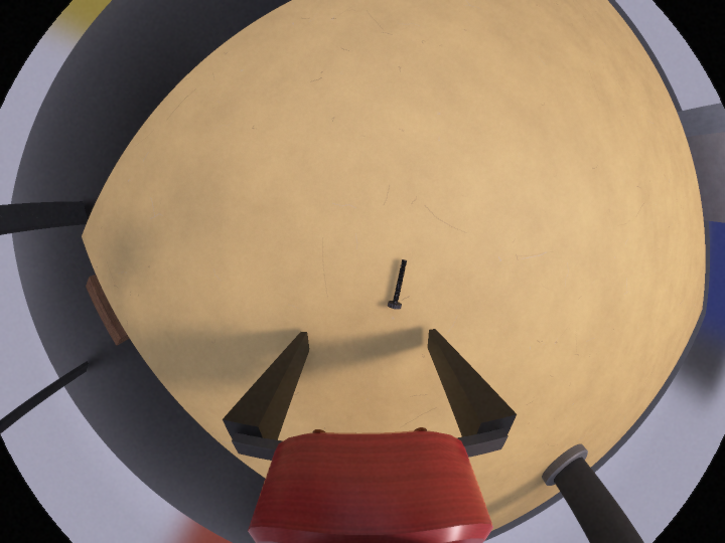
### How much space is there between your fingertips and the bolt seen at 398,288? Report lengths in cm.
4.4 cm

### do i go right to grab the surface at 493,108?
yes

### Relative to the gripper's current aim, how far over and up or down is the surface at 583,167? Report lengths in cm.
20.0 cm right; 14.7 cm up

### How far forward, along the gripper's axis, is the surface at 493,108 from the tips of the jaws? Report lengths in cm.
1.4 cm

